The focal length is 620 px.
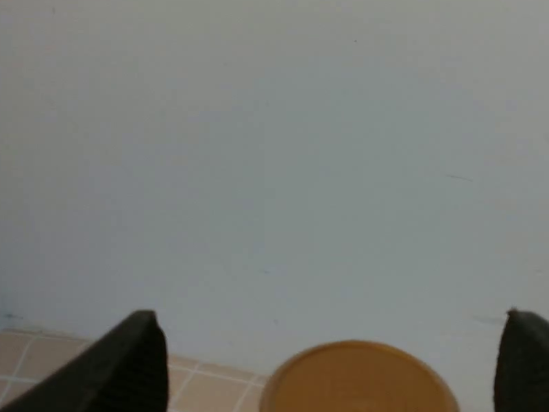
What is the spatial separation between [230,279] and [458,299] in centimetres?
15.7

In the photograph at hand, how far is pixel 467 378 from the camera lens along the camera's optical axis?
403 mm

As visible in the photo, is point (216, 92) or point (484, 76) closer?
point (484, 76)

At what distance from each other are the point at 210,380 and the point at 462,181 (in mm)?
251

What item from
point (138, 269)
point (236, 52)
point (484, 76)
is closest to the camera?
point (484, 76)

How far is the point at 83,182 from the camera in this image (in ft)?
1.466

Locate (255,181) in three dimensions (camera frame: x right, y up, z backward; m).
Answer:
(-0.012, 0.016, -0.397)

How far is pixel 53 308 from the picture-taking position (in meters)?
0.514

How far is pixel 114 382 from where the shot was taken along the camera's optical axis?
9.3 cm

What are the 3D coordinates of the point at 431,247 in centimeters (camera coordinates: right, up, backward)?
(9.5, -2.5, -37.1)

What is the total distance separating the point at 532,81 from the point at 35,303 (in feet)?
1.344

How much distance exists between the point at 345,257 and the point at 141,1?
19.9 centimetres

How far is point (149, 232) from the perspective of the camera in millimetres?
445

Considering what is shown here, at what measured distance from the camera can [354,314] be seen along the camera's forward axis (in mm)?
413

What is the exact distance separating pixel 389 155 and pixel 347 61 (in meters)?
0.060

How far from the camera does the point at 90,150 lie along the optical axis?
432mm

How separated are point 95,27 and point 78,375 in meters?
0.340

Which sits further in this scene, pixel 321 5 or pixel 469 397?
pixel 469 397

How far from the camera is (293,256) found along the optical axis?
410 millimetres

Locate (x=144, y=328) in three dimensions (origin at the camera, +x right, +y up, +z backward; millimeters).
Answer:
(-22, -20, -106)

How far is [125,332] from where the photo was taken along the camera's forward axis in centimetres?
10.5

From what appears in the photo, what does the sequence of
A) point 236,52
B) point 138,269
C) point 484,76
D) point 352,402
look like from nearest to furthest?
point 352,402, point 484,76, point 236,52, point 138,269

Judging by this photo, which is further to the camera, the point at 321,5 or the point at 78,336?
the point at 78,336
